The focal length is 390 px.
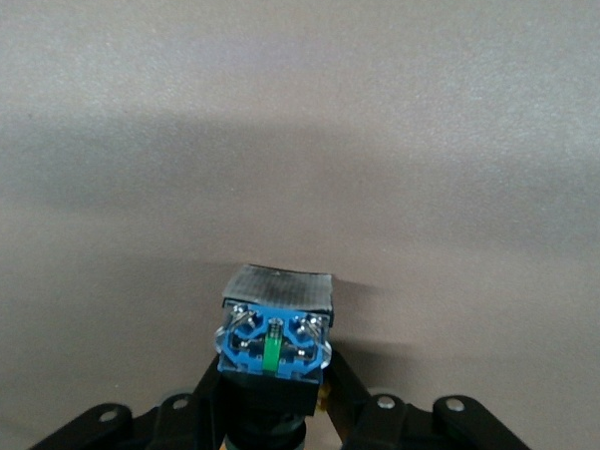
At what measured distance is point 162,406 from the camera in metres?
0.12

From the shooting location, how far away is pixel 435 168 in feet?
0.43

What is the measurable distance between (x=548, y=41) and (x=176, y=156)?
0.421 ft

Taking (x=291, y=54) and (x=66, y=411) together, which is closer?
(x=291, y=54)

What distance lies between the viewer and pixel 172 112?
0.14 m

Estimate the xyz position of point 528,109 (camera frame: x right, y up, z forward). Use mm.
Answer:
(75, 38, 124)

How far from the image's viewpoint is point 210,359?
15.5cm

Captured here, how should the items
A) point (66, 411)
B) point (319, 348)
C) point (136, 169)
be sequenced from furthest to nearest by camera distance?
point (66, 411), point (136, 169), point (319, 348)

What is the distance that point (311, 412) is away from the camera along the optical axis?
12.2cm

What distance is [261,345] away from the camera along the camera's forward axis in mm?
126

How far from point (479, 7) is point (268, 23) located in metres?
0.07

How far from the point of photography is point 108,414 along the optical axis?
109 millimetres

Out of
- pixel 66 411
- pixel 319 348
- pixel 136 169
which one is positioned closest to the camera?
pixel 319 348

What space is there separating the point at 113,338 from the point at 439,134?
5.83 inches

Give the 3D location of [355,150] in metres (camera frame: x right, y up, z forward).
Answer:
(0.019, 0.026, 0.132)

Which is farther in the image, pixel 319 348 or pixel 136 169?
pixel 136 169

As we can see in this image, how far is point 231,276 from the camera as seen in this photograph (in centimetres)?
14.6

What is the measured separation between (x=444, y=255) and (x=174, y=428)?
10.1 cm

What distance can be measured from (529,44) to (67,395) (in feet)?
0.73

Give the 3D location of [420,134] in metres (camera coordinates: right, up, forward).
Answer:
(0.040, 0.031, 0.129)

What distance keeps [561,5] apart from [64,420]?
0.810 ft

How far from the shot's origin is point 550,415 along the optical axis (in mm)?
147

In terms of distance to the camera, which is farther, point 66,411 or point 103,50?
point 66,411
